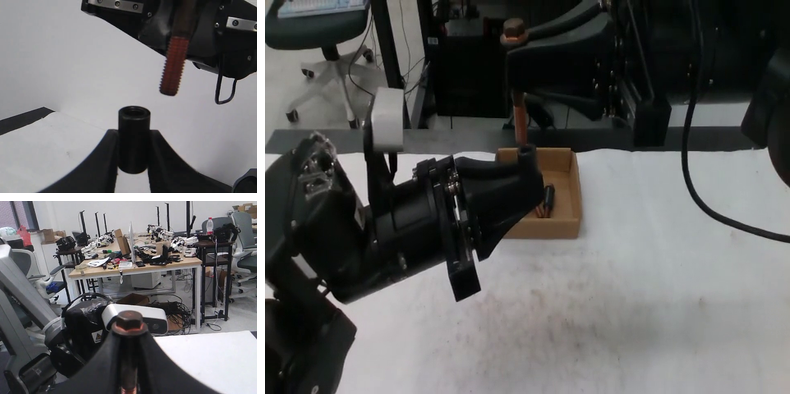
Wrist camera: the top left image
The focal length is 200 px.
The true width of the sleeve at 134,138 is 1.7 cm.
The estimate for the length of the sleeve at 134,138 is 3.6 cm.
